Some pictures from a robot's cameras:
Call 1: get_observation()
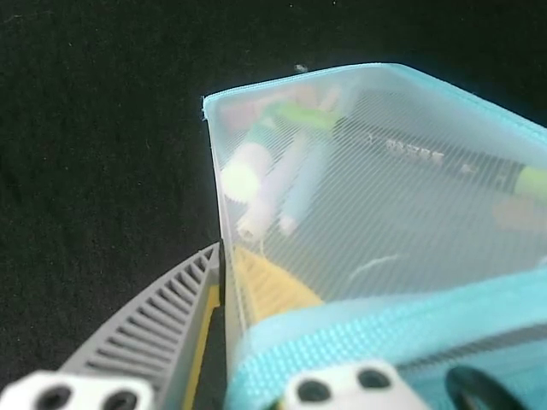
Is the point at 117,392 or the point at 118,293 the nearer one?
the point at 117,392
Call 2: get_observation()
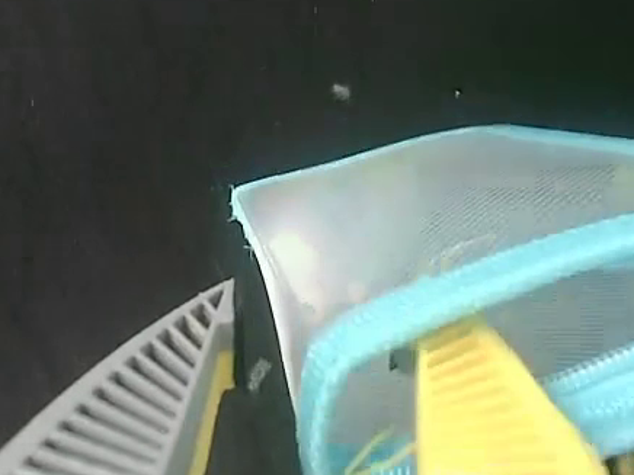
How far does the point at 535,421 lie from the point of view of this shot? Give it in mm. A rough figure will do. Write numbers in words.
ninety-four millimetres
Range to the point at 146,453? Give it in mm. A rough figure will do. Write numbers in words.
ninety millimetres
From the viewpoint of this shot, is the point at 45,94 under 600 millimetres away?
yes
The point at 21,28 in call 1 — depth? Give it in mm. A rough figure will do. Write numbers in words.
two hundred thirty-nine millimetres
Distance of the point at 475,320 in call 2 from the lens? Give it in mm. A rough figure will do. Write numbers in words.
one hundred twenty-three millimetres
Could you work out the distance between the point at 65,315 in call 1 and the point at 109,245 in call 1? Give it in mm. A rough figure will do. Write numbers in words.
fifty-eight millimetres
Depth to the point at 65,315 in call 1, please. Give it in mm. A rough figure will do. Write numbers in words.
two hundred sixty-five millimetres
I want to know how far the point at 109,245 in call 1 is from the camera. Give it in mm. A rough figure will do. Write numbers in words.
two hundred fifty-nine millimetres
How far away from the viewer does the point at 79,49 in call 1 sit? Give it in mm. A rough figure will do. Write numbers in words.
two hundred thirty-seven millimetres
